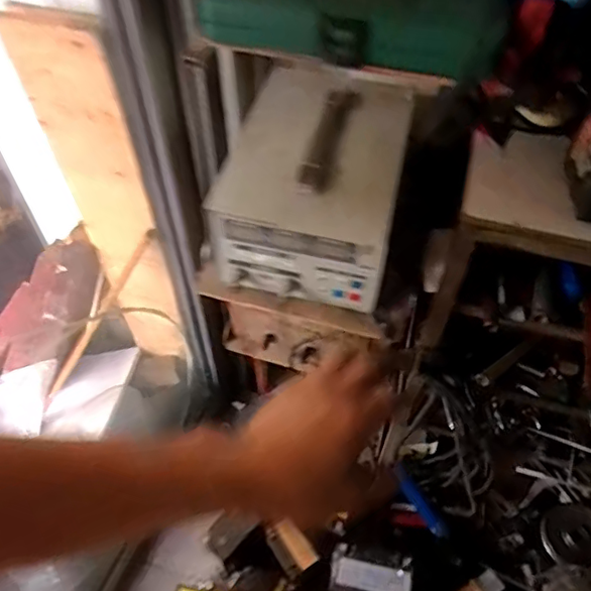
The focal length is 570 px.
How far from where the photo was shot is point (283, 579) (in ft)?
3.458

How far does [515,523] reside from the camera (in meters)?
1.288

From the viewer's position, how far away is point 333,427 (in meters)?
0.392

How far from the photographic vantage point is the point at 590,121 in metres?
0.615

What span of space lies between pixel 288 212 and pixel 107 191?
1.405 ft

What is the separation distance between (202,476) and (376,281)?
0.362 m

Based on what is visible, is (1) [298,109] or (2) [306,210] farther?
(1) [298,109]

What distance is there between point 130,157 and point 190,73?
0.155 meters

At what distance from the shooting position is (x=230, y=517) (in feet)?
3.503

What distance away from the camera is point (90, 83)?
0.754 m

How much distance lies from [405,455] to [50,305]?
0.898 metres

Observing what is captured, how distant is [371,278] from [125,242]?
0.547 metres

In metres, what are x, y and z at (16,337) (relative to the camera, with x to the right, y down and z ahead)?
(-0.605, 0.091, 1.232)

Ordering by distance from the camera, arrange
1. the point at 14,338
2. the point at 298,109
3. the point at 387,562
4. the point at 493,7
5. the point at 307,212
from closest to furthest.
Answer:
1. the point at 493,7
2. the point at 307,212
3. the point at 298,109
4. the point at 387,562
5. the point at 14,338

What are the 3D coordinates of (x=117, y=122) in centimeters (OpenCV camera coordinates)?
(-24.5, -23.8, 78.1)

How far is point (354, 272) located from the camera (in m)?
0.653

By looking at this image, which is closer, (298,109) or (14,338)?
(298,109)

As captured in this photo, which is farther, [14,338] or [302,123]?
[14,338]

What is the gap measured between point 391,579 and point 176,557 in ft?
1.721

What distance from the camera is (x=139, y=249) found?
0.985 metres

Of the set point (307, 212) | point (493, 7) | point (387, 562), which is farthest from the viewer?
point (387, 562)

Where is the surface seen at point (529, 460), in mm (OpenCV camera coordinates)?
(440, 309, 1065)

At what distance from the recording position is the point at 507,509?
1.310 metres
